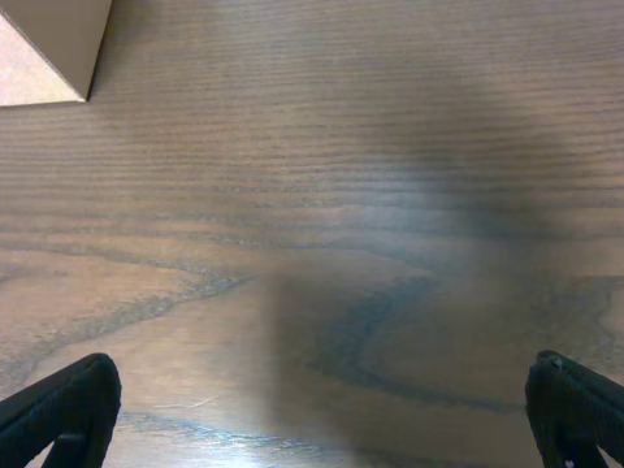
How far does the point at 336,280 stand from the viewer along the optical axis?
7.20 inches

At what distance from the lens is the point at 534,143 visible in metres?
0.196

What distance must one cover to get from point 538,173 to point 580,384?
5.43 inches

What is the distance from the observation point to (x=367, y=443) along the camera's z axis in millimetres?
159

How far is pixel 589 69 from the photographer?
0.680 feet

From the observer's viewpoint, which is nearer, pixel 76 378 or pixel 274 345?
pixel 76 378

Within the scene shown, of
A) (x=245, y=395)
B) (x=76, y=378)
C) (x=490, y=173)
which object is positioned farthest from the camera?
(x=490, y=173)

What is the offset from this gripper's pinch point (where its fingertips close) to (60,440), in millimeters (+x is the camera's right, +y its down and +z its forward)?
(-52, 7, -10)

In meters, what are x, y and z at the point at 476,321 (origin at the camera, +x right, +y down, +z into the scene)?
(0.067, 0.036, 0.170)

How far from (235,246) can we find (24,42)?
0.136m

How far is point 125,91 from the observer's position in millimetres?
234

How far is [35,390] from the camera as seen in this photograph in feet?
0.248

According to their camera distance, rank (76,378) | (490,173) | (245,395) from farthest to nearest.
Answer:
(490,173)
(245,395)
(76,378)

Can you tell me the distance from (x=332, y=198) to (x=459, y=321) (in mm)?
78

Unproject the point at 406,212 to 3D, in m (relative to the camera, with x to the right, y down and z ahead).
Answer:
(0.043, -0.010, 0.191)

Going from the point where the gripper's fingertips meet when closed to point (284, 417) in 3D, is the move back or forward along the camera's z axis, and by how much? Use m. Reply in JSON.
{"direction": "forward", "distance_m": 0.071}

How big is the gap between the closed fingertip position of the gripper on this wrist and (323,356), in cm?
7.9

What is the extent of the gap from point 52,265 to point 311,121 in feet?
0.468

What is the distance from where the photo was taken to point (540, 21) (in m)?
0.222

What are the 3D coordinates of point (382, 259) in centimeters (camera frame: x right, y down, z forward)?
(3.1, 1.1, 18.4)

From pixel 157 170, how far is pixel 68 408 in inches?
5.93

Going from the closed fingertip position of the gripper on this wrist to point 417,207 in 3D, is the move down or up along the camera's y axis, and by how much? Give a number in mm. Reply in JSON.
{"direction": "up", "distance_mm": 47}

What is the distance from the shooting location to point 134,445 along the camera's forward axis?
0.550 feet

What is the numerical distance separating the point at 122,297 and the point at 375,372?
116mm

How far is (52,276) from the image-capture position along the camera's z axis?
19.8 centimetres

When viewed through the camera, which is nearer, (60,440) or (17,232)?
(60,440)

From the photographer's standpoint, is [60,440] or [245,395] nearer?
[60,440]
